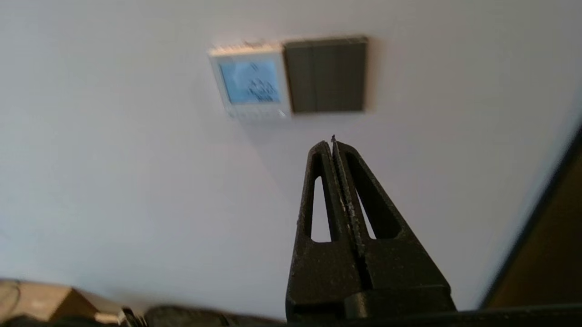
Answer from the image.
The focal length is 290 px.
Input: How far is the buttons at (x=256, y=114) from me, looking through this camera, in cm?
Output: It's about 38.3 centimetres away.
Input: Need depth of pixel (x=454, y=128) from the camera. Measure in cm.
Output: 37.3 centimetres, roughly.
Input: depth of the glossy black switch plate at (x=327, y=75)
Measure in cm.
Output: That's 34.6 centimetres.
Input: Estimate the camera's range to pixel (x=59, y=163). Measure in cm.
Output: About 53.2 centimetres.
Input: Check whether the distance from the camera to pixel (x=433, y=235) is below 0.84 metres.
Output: yes
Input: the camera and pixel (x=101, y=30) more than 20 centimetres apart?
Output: yes
